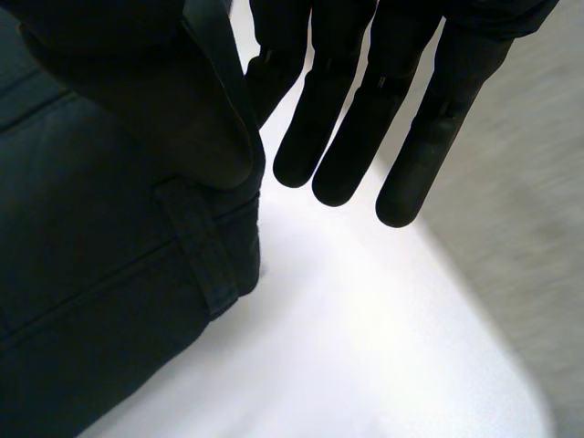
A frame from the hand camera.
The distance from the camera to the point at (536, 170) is 52.7 centimeters.
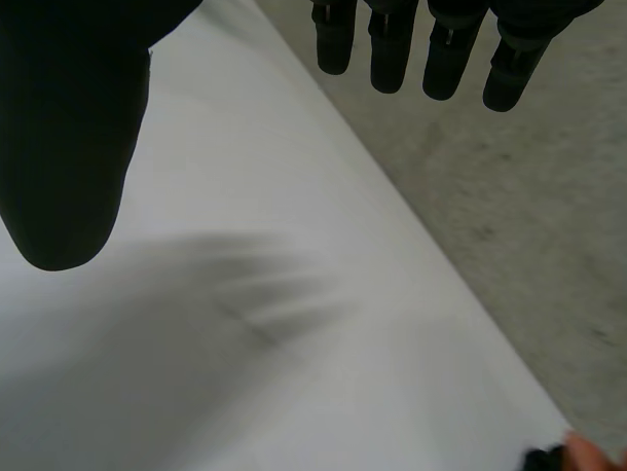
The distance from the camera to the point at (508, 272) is 61.9 centimeters.
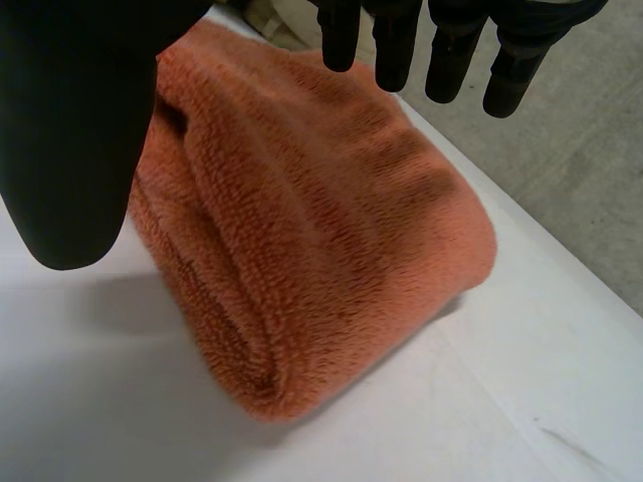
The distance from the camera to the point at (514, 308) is 30.9 centimeters.
